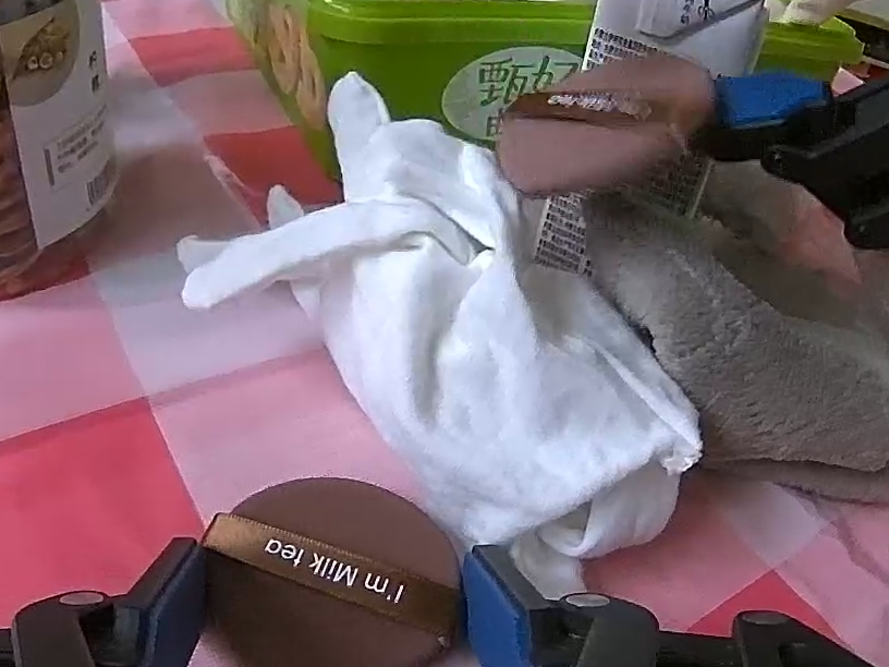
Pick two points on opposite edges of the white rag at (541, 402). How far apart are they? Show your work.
Real size ≈ 10.0 cm
Edge pixels: (316, 209), (670, 513)
Size in pixels = √((670 − 316)² + (513 − 209)²) = 467 px
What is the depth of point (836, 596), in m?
0.158
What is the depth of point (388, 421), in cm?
16.9
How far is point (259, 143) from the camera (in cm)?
28.1
